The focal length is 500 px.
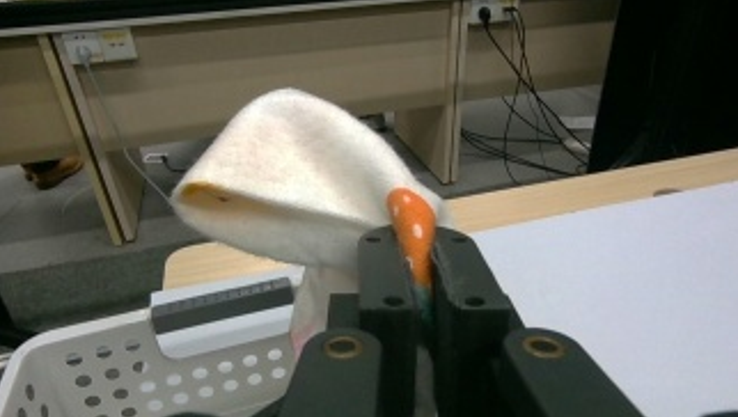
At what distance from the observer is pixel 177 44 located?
148.7cm

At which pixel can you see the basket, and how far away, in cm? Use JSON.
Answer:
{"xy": [79, 399], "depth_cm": 26.8}

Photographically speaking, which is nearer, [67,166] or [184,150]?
[67,166]

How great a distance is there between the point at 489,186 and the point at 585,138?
0.559 meters

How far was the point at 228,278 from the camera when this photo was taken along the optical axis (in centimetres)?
45.8

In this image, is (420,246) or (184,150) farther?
(184,150)

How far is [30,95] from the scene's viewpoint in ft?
4.738

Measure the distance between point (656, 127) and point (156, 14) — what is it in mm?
1423

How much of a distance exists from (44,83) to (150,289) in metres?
0.665

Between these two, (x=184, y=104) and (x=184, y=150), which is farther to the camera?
(x=184, y=150)

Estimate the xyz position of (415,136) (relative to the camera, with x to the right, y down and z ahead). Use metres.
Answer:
(0.205, -0.311, 2.183)

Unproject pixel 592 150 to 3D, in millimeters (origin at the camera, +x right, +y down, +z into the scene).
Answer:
(716, -186, 1597)

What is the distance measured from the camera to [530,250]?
0.450m

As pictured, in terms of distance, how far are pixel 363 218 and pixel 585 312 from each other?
306 mm

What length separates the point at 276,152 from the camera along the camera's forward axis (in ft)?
0.465

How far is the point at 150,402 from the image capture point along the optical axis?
0.933 ft

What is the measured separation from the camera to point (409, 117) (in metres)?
2.225

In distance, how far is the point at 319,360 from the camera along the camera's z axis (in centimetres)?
6.7

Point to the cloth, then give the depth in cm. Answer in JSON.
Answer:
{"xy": [285, 184], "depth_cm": 13.4}
